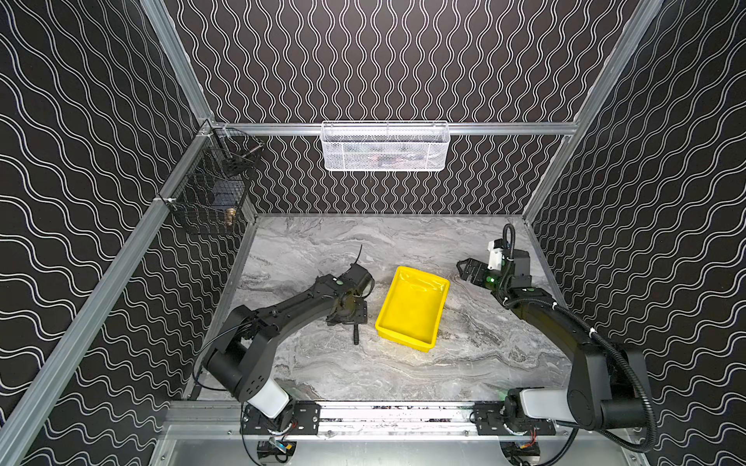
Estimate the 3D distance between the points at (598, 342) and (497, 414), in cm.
40.9
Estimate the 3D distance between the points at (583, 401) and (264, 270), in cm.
96.2
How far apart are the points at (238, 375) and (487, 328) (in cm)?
74.4
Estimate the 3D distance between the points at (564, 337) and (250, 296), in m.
0.900
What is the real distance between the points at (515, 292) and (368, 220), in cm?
69.5
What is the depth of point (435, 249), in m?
1.120
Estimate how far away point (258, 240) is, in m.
1.150
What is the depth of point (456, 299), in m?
0.989
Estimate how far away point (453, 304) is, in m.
0.975
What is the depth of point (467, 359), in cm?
86.6
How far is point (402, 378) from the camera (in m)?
0.829
